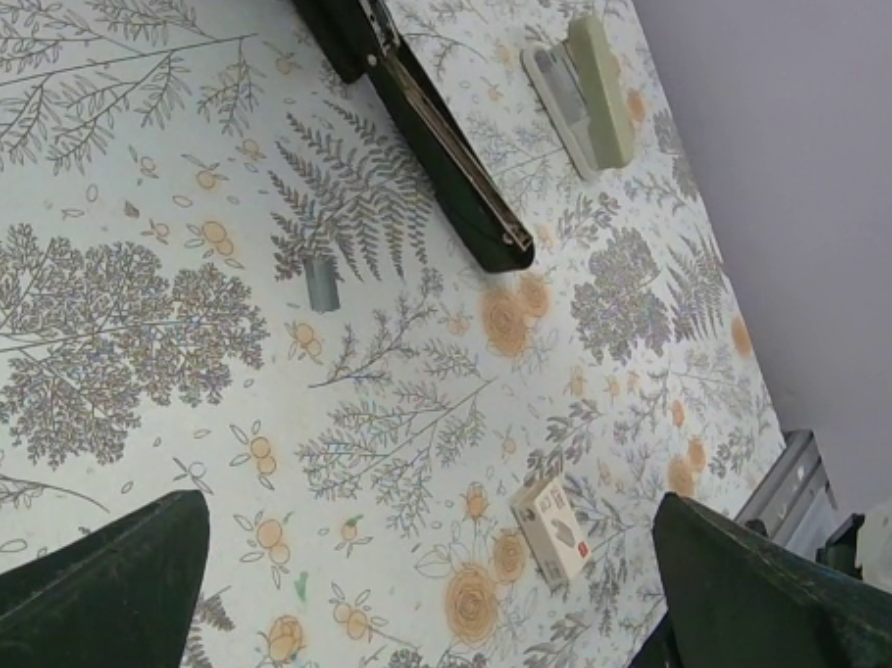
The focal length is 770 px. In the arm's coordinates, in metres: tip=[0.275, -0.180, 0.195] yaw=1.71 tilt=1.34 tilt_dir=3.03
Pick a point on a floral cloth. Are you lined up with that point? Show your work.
Floral cloth: at (99, 145)
Spot straight below the gripper: (73, 590)
Offset right in the picture ≈ -0.022 m, ignoring height (the point only appears right of the landing spot because of the viewpoint)
Offset up in the picture ≈ 0.171 m
Picture right, in the arm's axes = (cos(yaw), sin(yaw)) = (cos(1.71), sin(1.71)) = (-0.139, 0.990)
Picture up, in the arm's axes = (-sin(yaw), cos(yaw)) = (-0.990, -0.139)
Move = offset right × picture right + offset up × picture up = -0.022 × (-0.139, 0.990) + 0.171 × (-0.990, -0.139) = (-0.166, -0.046) m
Goal = tip + move = (0.275, -0.180) + (-0.166, -0.046) = (0.109, -0.226) m
Length of the move = √((-0.166)² + (-0.046)²) = 0.172 m
Lined up (within 0.02 m)? 0.172 ≥ 0.02, so no
